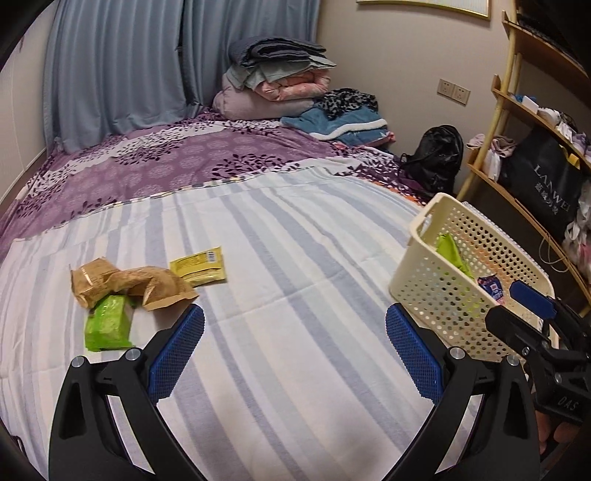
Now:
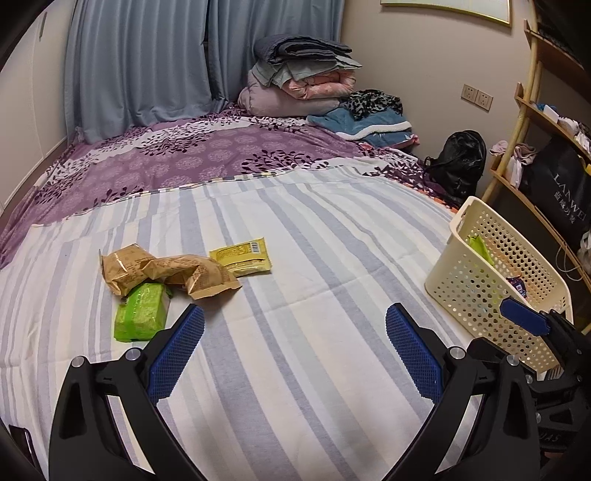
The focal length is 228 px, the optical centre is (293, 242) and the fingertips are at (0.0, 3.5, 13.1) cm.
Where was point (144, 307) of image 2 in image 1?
[108, 318]
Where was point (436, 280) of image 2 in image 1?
[399, 283]
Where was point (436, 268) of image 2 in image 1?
[398, 271]
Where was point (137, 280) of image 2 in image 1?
[102, 292]
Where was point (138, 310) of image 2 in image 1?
[104, 321]
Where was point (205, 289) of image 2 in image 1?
[160, 300]
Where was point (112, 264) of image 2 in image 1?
[80, 278]
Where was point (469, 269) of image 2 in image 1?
[433, 272]
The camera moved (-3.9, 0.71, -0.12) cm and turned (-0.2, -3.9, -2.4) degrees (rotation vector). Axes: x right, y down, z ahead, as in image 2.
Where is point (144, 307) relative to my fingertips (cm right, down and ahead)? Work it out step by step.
In image 1: (108, 318)
Lens distortion: too large to triangulate
Depth by eye ≈ 20.0 cm
Right of the camera ≈ -16.1 cm
Down from the camera ≈ 7.0 cm
Offset = (right, down, depth) - fingertips = (-16.1, 7.0, 20.0) - (0.0, 3.5, 13.1) = (-16.1, 3.5, 6.9) cm
Between the fingers? no
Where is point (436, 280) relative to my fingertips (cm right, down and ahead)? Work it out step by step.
In image 1: (399, 283)
Lens distortion: too large to triangulate
Depth by eye ≈ 25.5 cm
Right of the camera ≈ 19.0 cm
Down from the camera ≈ 5.0 cm
Offset = (right, down, depth) - fingertips = (19.0, 5.0, 25.5) - (0.0, 3.5, 13.1) = (19.0, 1.5, 12.4) cm
Between the fingers? no
